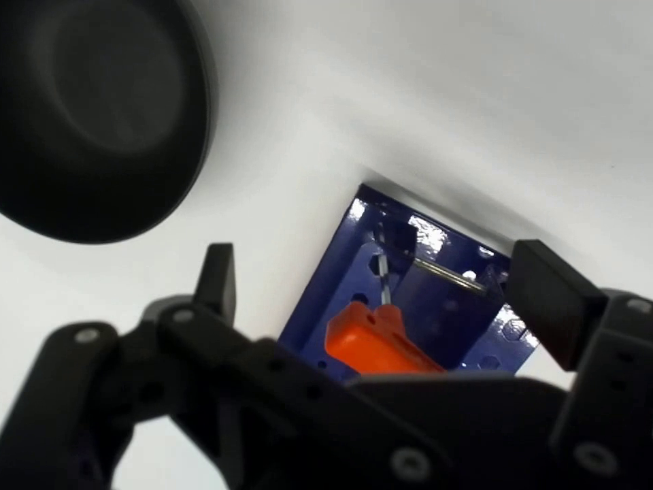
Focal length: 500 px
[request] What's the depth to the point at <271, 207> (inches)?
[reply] roughly 12.4 in
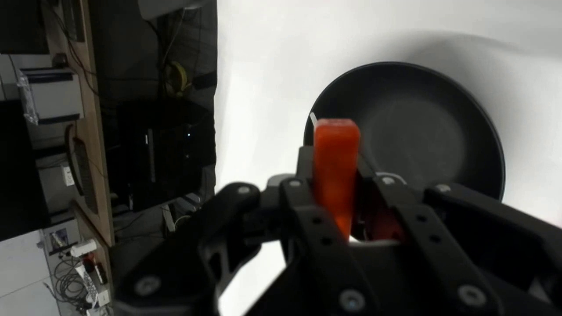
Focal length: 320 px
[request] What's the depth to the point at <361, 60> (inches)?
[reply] roughly 13.2 in
